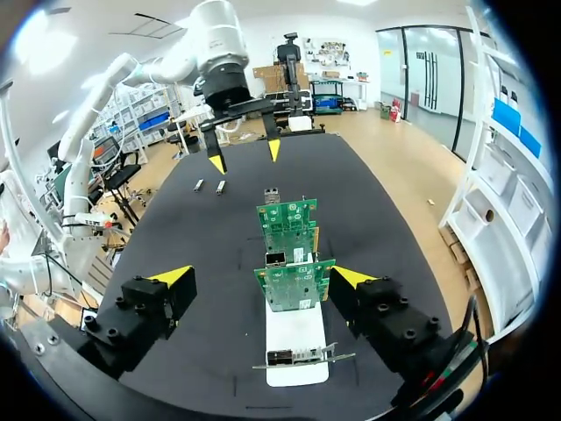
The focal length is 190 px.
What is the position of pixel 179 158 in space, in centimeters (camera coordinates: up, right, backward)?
(76.5, -149.0, -277.0)

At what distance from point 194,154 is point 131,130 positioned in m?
4.04

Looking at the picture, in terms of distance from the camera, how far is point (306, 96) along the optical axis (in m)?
2.87

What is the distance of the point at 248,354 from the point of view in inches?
7.47

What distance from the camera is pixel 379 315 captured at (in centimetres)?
5.1

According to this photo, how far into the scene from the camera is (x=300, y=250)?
0.25m

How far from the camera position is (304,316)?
22.3 centimetres

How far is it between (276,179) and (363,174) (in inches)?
9.60

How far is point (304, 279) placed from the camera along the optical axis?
150mm

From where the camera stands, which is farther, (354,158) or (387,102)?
(387,102)

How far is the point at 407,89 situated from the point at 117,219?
5589 mm

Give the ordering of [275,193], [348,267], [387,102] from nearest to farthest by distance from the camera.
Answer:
[275,193] → [348,267] → [387,102]

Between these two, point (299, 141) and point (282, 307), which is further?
point (299, 141)

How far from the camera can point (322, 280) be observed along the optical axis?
6.06 inches

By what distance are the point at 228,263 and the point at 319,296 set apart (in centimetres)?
18.6

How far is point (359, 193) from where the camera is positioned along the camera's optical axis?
1.326ft

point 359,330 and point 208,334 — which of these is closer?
point 359,330

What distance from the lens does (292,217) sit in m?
0.21

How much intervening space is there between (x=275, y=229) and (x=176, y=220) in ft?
1.04

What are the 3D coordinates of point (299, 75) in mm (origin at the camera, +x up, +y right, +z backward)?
(2243, 536, -2640)

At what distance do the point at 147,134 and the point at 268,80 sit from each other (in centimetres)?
319.3

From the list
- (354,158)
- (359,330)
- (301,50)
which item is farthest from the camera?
(301,50)

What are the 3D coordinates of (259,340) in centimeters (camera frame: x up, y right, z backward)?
(-19.0, -1.3, -20.6)
